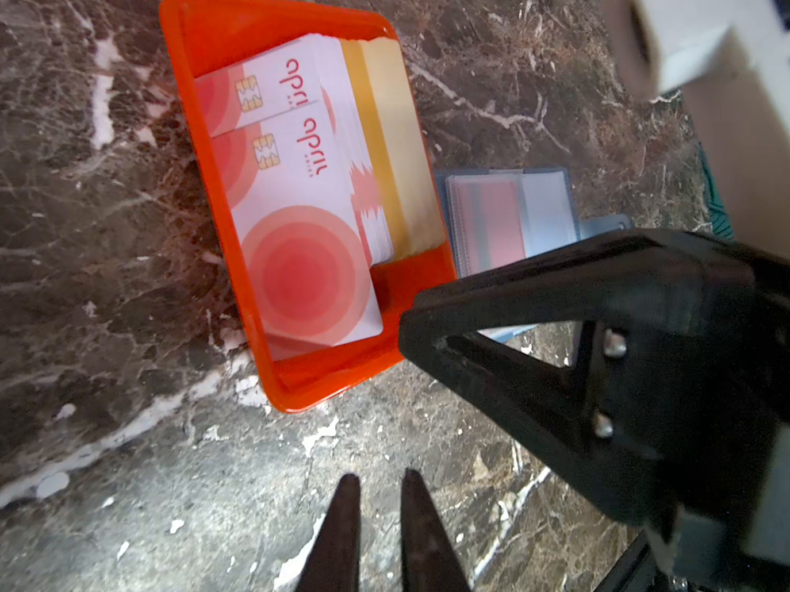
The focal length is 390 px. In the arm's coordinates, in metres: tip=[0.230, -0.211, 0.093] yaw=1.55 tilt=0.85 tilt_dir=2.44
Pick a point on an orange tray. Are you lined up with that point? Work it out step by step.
Orange tray: pixel (222, 27)
Where the gripper would land if it went straight down: (257, 431)
Gap right in the image ≈ -0.031 m
Gap up in the image ≈ 0.135 m
Image right, in the arm's axes = (cos(yaw), sin(yaw)) = (cos(1.55), sin(1.55)) = (0.021, 1.000)
Image up, in the arm's axes = (-sin(yaw), cos(yaw)) = (-1.000, 0.021)
Move = gap right · image right + gap up · image up = -0.031 · (0.021, 1.000) + 0.135 · (-1.000, 0.021) = (-0.136, -0.028) m
New position = tip + move = (0.230, -0.211) + (-0.136, -0.028) = (0.094, -0.239) m
Length of the move = √((-0.136)² + (-0.028)²) = 0.139 m
Lined up (within 0.02 m)? 0.139 ≥ 0.02, so no
